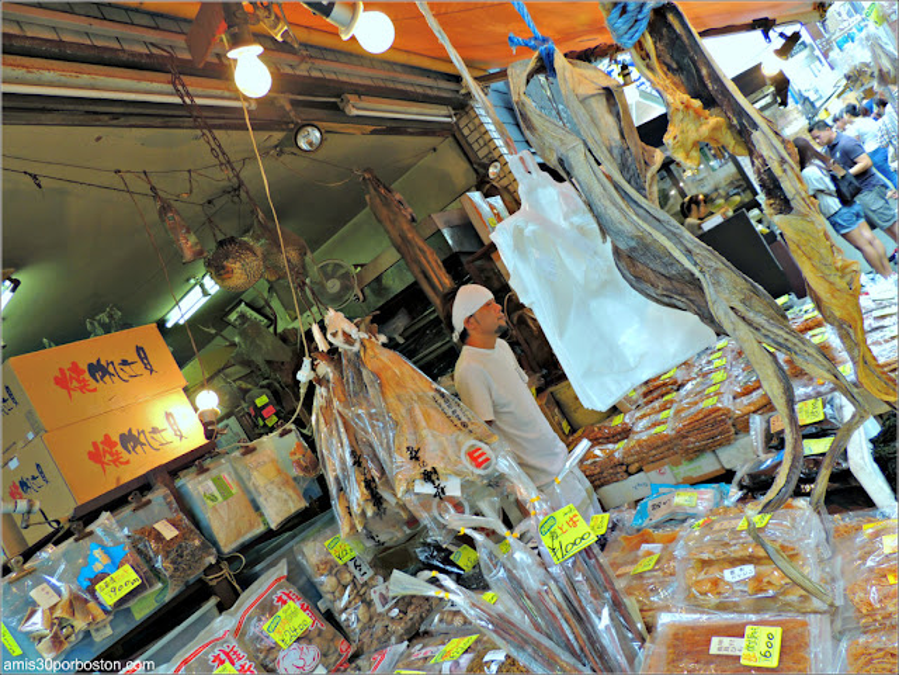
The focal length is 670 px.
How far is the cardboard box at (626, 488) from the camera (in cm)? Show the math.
Endpoints: (600, 501), (649, 482)
True size ≈ 32.6 cm
Apparent size = √((649 − 600)² + (501 − 482)²) = 53 px
Distance from the camera = focal length × true size / apparent size = 670 × 32.6 / 53 = 412.1 cm
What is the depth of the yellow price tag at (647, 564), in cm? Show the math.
Endpoints: (630, 573), (660, 556)
True size ≈ 13.1 cm
Apparent size = √((660 − 630)² + (573 − 556)²) = 34 px
Distance from the camera = focal length × true size / apparent size = 670 × 13.1 / 34 = 258.1 cm
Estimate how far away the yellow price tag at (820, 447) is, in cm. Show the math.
Endpoints: (803, 442), (834, 439)
True size ≈ 13.2 cm
Apparent size = √((834 − 803)² + (442 − 439)²) = 31 px
Distance from the camera = focal length × true size / apparent size = 670 × 13.2 / 31 = 285.3 cm
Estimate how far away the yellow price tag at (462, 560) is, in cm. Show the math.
Endpoints: (456, 549), (475, 566)
True size ≈ 11.7 cm
Apparent size = √((475 − 456)² + (566 − 549)²) = 25 px
Distance from the camera = focal length × true size / apparent size = 670 × 11.7 / 25 = 313.6 cm
